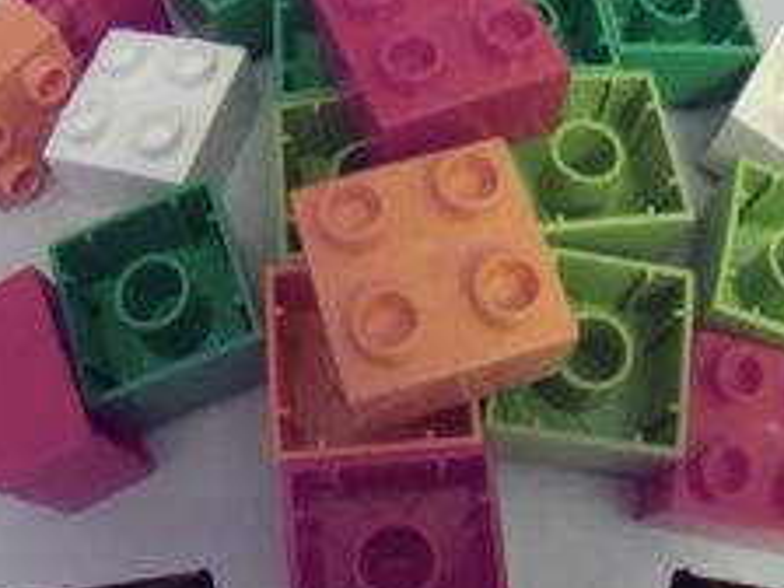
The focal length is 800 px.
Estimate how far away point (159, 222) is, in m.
0.130
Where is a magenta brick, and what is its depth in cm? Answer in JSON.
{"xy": [750, 491], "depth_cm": 12.1}
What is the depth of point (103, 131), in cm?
13.2
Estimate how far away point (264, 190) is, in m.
0.153
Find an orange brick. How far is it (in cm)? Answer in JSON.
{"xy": [449, 316], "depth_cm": 10.1}
